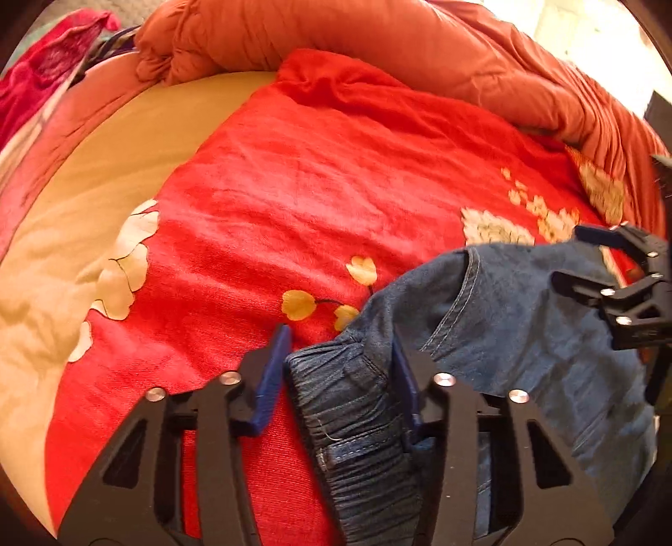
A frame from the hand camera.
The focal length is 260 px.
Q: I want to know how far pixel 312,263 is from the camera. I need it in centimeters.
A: 13.6 centimetres.
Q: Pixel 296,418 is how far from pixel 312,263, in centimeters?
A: 7.8 centimetres.
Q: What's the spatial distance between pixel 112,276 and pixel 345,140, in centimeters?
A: 22.7 centimetres.
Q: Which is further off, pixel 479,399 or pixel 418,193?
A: Pixel 418,193.
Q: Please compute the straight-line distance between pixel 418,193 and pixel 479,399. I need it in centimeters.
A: 17.5 centimetres.
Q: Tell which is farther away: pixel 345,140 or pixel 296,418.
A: Pixel 345,140.
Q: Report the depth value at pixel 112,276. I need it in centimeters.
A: 10.8 centimetres.
